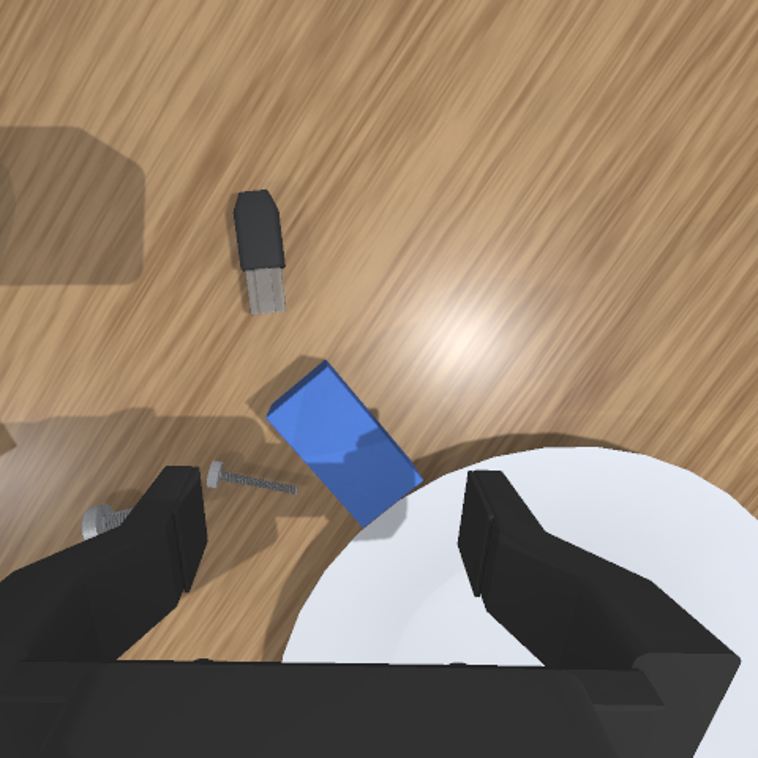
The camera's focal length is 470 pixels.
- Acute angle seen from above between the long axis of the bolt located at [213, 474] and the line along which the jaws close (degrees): 12
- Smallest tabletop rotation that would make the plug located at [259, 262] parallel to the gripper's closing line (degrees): 83
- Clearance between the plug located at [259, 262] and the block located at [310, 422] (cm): 2.2
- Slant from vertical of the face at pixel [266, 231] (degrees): 88
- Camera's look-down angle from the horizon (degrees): 78
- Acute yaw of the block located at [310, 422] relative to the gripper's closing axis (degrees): 50
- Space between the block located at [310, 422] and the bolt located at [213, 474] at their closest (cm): 1.2
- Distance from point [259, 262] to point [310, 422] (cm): 5.5
